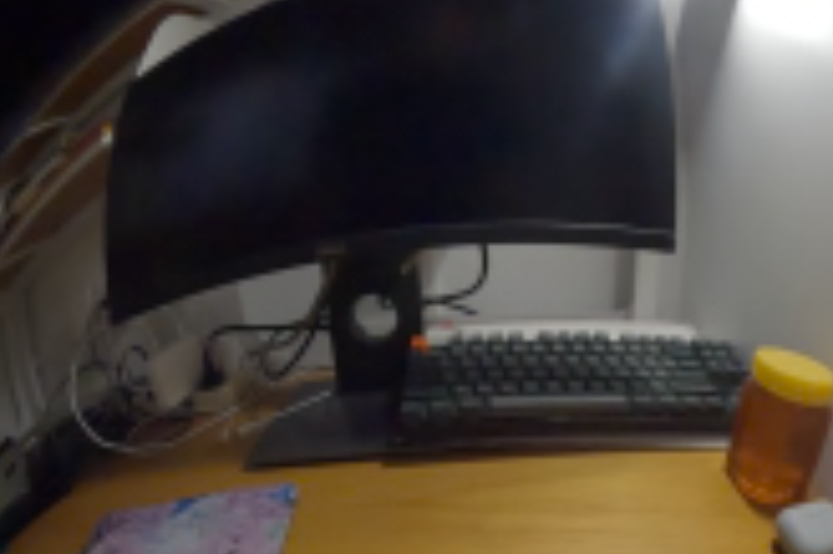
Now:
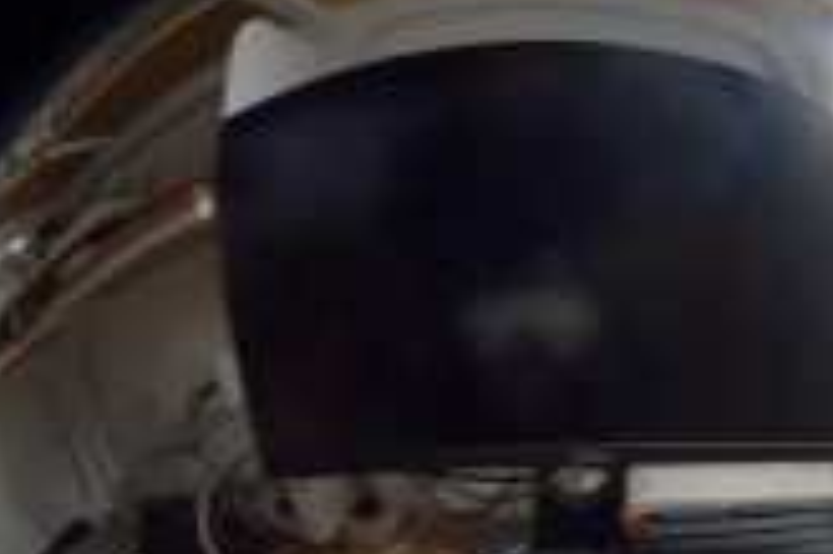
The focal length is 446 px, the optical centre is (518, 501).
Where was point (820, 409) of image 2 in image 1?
[585, 190]
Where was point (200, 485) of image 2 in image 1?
[101, 395]
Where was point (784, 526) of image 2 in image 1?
[599, 352]
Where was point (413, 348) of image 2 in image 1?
[207, 192]
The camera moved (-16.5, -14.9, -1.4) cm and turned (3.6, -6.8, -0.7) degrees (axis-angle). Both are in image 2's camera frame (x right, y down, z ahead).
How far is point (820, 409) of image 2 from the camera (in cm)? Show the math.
Match in image 1: (585, 190)
Lens distortion: too large to triangulate
Estimated depth: about 30.7 cm
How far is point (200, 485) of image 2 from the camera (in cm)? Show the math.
Match in image 1: (101, 395)
Lens distortion: too large to triangulate
Estimated depth: about 64.9 cm
